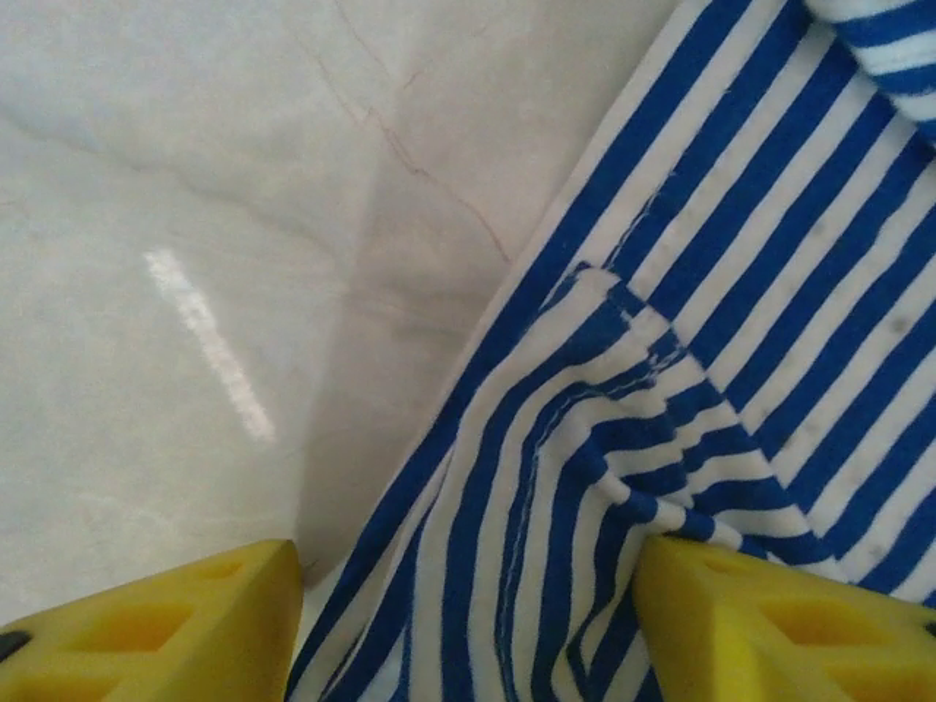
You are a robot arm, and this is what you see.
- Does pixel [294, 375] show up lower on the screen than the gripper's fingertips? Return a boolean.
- False
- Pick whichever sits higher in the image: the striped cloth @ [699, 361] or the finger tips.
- The striped cloth @ [699, 361]
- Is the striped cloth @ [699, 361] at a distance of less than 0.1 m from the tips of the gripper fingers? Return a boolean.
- True
